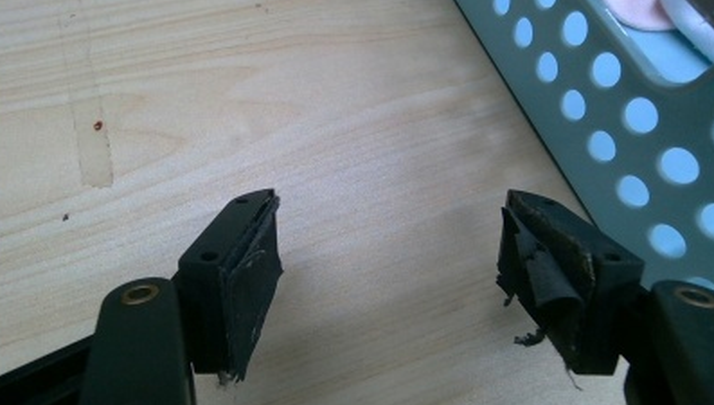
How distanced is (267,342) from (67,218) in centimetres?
7.9

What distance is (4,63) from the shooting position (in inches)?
5.91

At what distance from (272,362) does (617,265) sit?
0.308 ft

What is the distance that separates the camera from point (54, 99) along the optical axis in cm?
14.6

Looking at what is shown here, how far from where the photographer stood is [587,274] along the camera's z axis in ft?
0.22

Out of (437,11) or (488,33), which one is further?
(437,11)

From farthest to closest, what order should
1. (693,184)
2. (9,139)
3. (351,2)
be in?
(351,2), (9,139), (693,184)

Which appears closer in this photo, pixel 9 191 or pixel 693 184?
pixel 693 184

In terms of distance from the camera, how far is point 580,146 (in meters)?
0.12

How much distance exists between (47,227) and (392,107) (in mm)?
127

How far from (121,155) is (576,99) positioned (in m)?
0.15

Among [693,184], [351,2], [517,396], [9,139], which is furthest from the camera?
[351,2]

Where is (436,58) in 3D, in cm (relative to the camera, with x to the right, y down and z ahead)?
(3.4, -6.1, 16.5)

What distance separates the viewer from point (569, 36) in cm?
11.2

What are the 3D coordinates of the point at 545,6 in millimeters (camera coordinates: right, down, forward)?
(58, -60, 117)

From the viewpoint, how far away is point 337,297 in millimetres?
125

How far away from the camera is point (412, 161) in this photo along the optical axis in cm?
14.6

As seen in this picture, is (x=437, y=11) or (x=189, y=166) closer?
(x=189, y=166)

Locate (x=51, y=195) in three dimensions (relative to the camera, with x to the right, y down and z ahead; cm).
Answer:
(-10.4, -0.2, 13.2)

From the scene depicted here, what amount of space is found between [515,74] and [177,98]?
12.9cm

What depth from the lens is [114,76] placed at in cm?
15.1

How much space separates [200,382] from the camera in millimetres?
108
